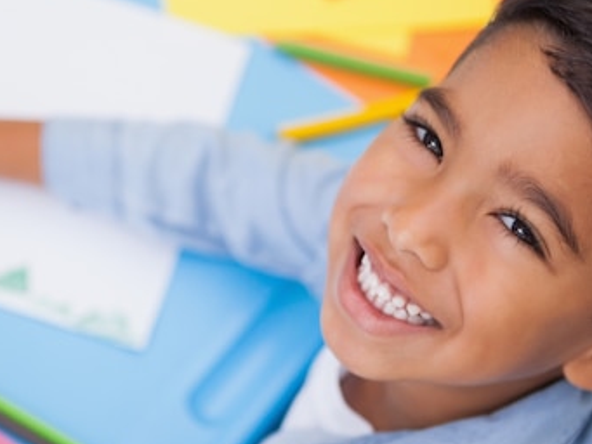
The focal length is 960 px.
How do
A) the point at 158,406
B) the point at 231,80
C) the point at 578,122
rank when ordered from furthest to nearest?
1. the point at 231,80
2. the point at 158,406
3. the point at 578,122

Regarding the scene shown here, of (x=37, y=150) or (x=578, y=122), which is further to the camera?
(x=37, y=150)

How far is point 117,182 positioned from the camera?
0.58m

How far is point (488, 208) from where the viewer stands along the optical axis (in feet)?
1.44

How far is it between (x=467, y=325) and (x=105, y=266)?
9.0 inches

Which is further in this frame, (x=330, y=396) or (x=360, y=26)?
(x=360, y=26)

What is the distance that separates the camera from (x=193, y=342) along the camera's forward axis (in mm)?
565

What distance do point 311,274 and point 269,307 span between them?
0.12 ft

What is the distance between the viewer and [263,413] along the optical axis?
0.56m

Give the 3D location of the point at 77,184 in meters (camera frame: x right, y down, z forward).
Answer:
(-0.13, -0.02, 0.57)

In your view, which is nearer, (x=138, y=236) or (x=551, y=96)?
(x=551, y=96)

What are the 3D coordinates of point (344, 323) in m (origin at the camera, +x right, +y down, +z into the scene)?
(0.02, 0.05, 0.50)

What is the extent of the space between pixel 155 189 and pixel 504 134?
235 millimetres

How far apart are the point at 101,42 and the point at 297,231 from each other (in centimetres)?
19

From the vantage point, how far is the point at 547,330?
46 cm

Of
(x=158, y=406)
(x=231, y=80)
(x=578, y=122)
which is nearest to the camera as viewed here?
(x=578, y=122)

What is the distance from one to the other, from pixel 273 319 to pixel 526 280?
19 centimetres

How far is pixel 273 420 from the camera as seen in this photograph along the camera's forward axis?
580mm

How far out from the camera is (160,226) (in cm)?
58

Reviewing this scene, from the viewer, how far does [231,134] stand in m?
0.60

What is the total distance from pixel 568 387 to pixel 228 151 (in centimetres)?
24

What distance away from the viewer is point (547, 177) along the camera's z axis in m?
0.42

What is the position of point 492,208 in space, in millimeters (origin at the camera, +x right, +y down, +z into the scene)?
(87, -6, 439)
